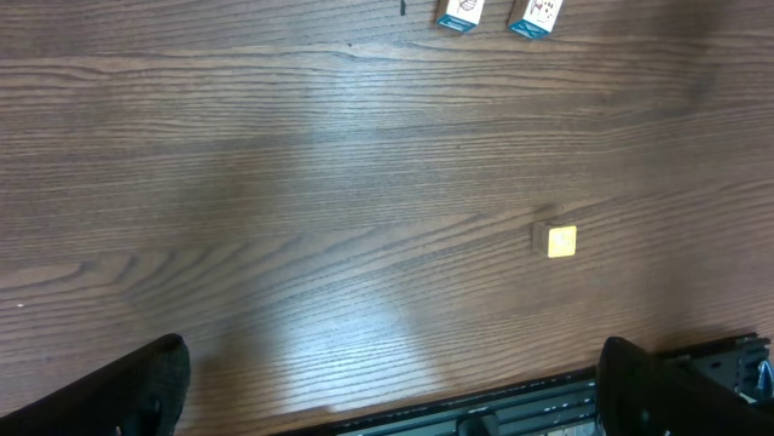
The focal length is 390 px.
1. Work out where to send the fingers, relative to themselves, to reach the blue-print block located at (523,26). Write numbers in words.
Right by one hundred twenty millimetres, then up by seventy-three millimetres, then forward by three hundred sixteen millimetres.
